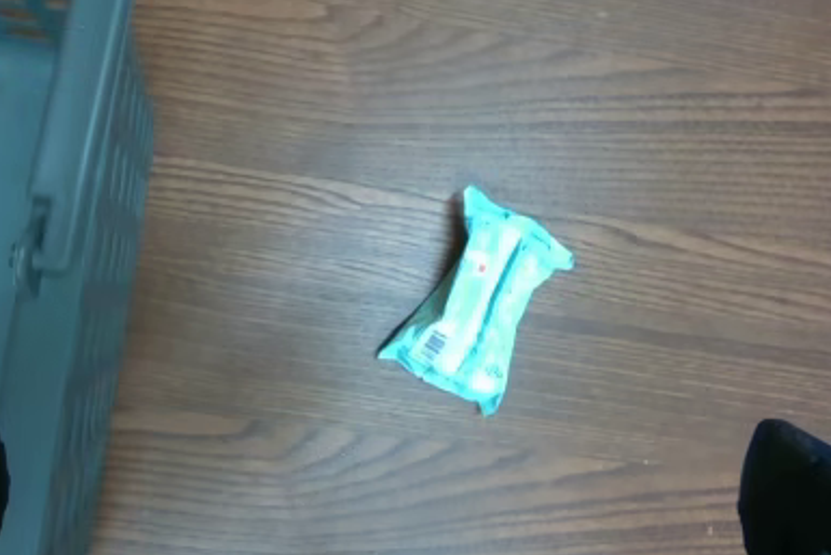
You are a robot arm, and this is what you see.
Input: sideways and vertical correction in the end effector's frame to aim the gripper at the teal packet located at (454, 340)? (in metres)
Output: You'd move 0.056 m to the right and 0.196 m down.
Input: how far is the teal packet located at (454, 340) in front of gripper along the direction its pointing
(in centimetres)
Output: Approx. 29.0 cm.
